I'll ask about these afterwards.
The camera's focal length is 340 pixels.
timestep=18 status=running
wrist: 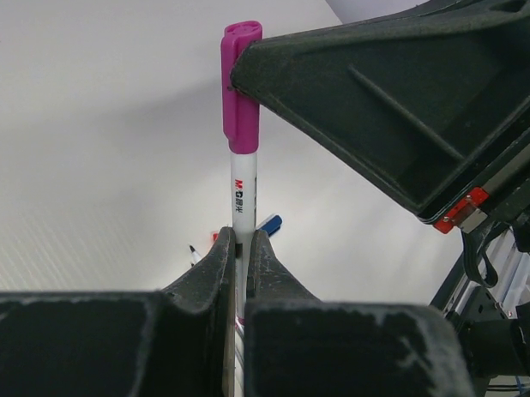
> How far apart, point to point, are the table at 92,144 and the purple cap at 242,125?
I'd say 24.3cm.
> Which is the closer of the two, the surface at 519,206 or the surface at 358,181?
The surface at 519,206 is closer.
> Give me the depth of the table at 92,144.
About 30.6cm from the camera.
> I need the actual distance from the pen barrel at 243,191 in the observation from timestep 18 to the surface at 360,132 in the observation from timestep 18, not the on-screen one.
~4.9cm
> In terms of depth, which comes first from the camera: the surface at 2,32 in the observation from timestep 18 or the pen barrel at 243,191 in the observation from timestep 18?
The pen barrel at 243,191 in the observation from timestep 18.
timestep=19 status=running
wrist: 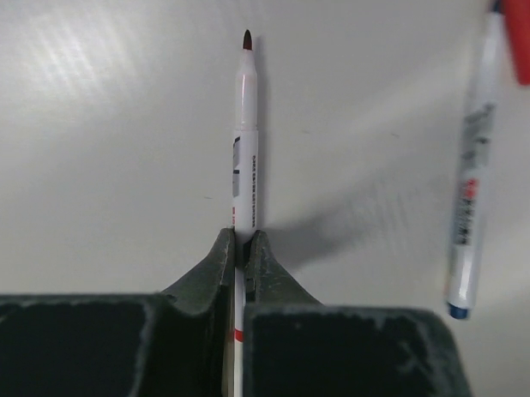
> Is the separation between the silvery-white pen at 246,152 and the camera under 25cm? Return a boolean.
true
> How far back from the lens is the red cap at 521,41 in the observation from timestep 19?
The red cap at 521,41 in the observation from timestep 19 sits about 12.1cm away.
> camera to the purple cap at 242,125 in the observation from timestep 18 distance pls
It's about 11.7cm away.
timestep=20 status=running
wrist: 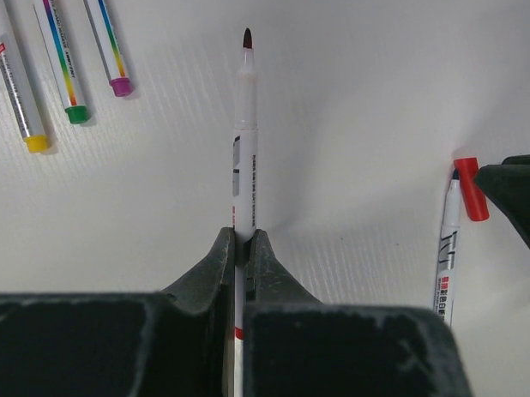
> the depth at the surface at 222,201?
Maybe 19.5cm.
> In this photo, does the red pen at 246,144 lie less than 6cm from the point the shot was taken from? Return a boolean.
false
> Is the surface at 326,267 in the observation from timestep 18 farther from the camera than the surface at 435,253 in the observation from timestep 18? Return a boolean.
false
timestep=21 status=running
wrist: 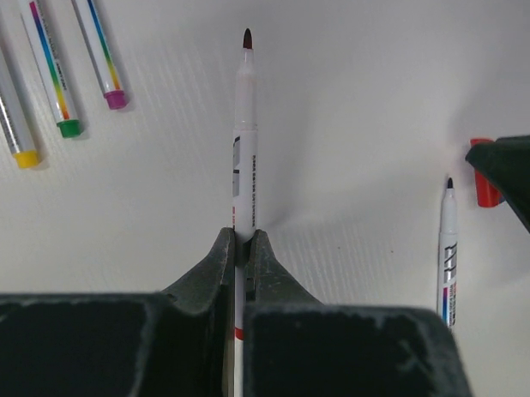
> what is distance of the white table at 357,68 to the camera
It's roughly 19.8cm from the lens.
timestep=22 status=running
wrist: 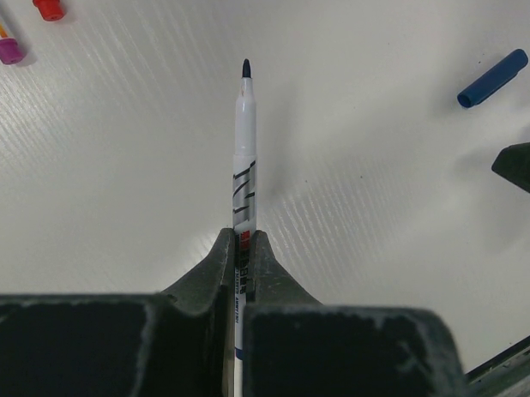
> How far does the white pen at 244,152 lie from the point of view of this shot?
13.1cm from the camera.
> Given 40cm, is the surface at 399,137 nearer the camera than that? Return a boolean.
true
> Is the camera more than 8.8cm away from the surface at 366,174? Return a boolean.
true
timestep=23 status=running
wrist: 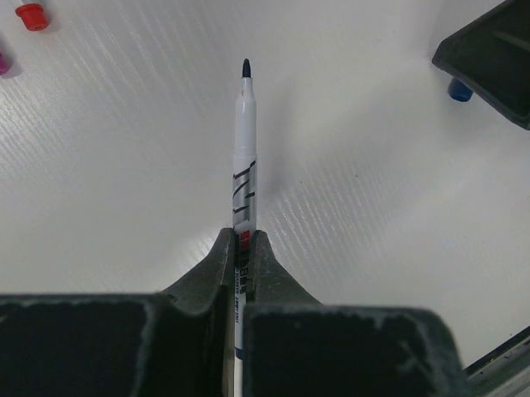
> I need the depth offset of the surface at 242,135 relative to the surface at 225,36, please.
Just about -3.4cm.
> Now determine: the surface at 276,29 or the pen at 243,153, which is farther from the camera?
My answer is the surface at 276,29.
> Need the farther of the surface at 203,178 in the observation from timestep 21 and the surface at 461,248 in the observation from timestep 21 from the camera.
the surface at 461,248 in the observation from timestep 21
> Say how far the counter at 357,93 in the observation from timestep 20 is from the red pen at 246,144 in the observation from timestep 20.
My estimate is 9.9cm.
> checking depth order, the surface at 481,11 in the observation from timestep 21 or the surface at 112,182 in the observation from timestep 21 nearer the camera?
The surface at 112,182 in the observation from timestep 21.
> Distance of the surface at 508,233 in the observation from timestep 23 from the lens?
Around 23.3cm.
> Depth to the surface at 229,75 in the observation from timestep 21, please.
About 18.5cm from the camera.
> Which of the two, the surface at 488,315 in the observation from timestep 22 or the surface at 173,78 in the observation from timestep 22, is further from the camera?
I'd go with the surface at 488,315 in the observation from timestep 22.
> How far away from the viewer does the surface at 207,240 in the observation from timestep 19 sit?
It's roughly 15.1cm from the lens.
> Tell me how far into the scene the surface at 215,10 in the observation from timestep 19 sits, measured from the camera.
The camera is 12.4cm from the surface at 215,10 in the observation from timestep 19.
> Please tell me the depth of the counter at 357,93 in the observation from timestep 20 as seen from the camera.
19.8cm or so.
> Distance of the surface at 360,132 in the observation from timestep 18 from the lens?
It's 11.2cm away.
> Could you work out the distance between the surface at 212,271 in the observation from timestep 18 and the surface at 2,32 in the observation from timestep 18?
I'd say 35.7cm.
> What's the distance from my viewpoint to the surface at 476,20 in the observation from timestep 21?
20.8cm from the camera.
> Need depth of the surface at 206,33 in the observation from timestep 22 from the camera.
About 16.3cm.
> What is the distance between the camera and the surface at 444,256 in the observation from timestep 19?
Maybe 15.3cm.
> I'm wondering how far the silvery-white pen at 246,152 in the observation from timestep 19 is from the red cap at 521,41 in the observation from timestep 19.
Looks like 10.8cm.
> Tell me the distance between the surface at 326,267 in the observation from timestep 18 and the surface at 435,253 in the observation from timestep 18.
It's about 20.8cm.
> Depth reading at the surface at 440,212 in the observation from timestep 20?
About 21.3cm from the camera.
